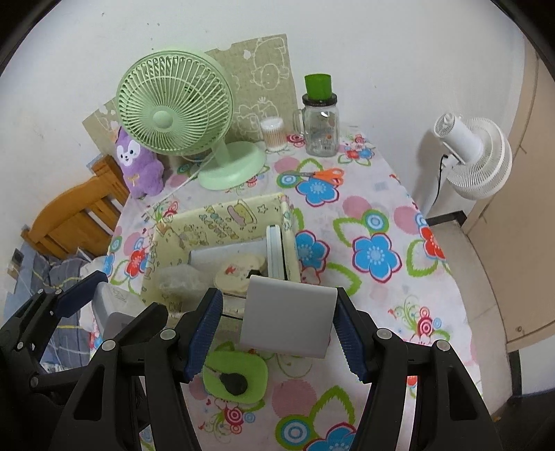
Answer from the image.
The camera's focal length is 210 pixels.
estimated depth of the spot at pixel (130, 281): 36.0 centimetres
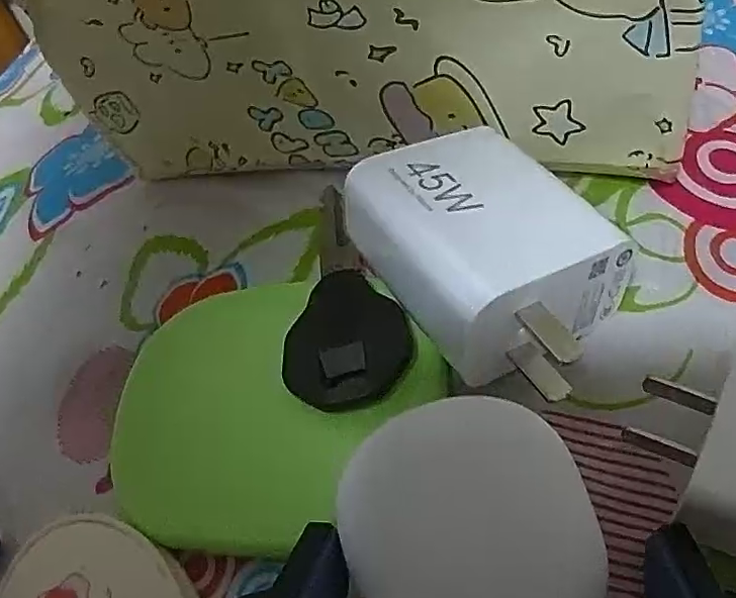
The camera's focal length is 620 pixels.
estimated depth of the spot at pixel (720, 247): 14.6 centimetres
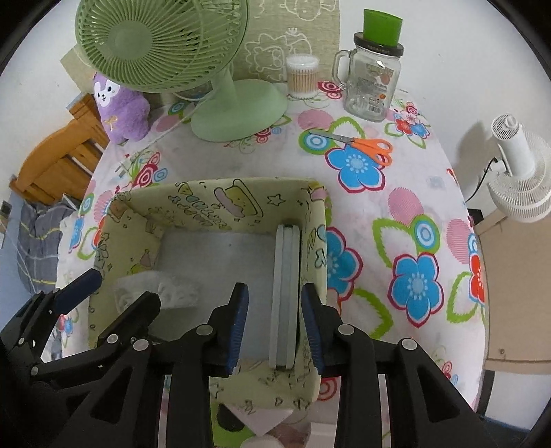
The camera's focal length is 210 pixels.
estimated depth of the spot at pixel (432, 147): 25.6 centimetres
